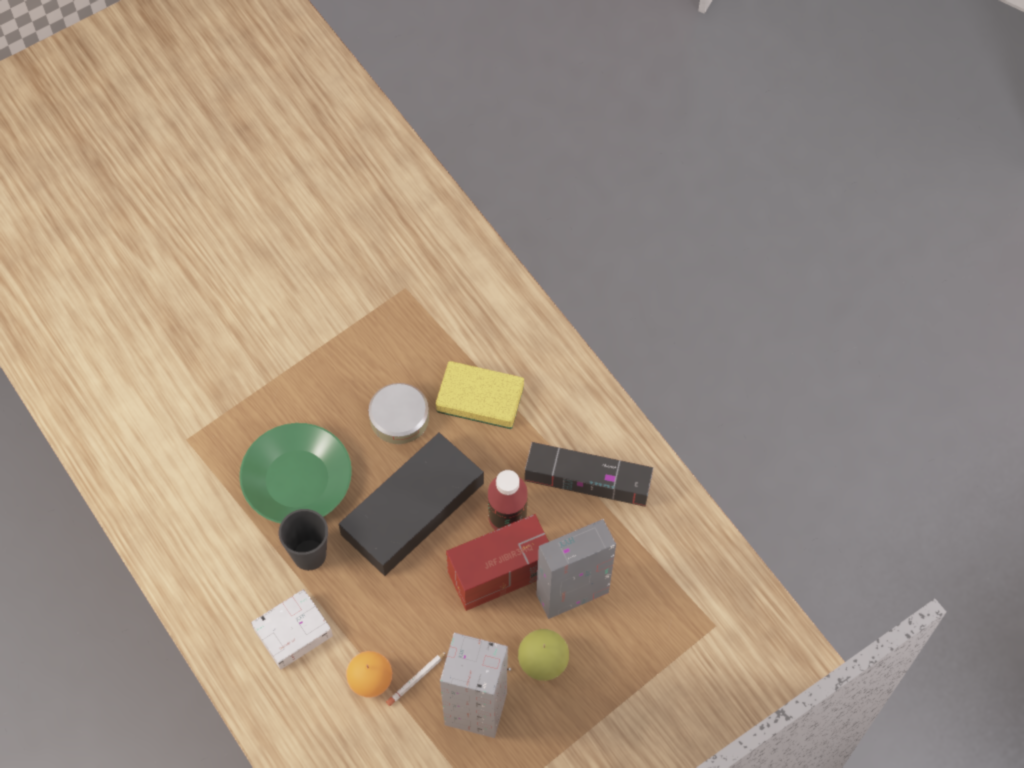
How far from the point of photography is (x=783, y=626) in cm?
234.4

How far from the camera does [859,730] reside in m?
2.364

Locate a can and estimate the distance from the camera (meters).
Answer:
[399, 413], 2.450 meters

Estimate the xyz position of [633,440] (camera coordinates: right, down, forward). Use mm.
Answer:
(174, 81, 2472)

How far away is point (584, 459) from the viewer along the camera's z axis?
2.413m

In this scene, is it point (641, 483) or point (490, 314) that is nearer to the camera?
point (641, 483)

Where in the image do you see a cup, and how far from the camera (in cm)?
[305,538], 238.8 cm

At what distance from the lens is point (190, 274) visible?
8.516ft

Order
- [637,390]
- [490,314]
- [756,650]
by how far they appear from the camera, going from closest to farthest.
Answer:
1. [756,650]
2. [490,314]
3. [637,390]

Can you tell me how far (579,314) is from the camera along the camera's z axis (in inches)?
128.43

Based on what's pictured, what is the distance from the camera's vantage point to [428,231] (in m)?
2.633

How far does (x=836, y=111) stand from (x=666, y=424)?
2.612 ft

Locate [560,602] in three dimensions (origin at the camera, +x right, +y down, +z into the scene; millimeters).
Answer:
(65, 292, 2308)

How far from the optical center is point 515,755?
2.260 m

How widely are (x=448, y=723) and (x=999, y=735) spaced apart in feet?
3.633

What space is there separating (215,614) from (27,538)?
32.84 inches

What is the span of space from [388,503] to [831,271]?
50.17 inches

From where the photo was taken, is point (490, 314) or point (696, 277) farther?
point (696, 277)

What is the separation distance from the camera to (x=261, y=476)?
243.5 cm
